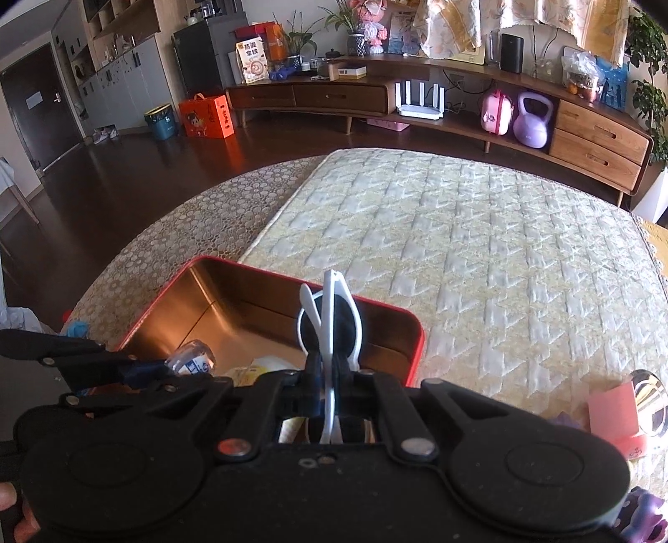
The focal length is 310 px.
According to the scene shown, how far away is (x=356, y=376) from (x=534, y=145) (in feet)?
5.031

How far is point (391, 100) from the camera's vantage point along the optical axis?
138.6 centimetres

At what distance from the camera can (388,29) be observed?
128.5 cm

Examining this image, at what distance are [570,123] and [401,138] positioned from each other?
0.942 m

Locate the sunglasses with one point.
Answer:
(334,318)

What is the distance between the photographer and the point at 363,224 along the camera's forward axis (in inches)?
13.15

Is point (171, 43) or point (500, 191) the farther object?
point (171, 43)

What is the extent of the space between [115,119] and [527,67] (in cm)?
398.9

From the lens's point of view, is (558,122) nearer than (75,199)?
Yes

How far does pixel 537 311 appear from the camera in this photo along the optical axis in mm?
233

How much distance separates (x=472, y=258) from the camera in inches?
11.18

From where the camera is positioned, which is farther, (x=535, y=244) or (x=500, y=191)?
(x=500, y=191)

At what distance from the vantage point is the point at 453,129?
1304 mm

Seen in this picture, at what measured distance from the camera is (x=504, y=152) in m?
1.321

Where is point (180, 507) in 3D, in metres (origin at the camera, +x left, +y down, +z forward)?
(0.024, 0.036, 0.037)

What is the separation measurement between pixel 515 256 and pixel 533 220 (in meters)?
0.082

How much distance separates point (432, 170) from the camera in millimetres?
381

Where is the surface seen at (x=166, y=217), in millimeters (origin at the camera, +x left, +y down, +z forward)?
(240, -100, 411)
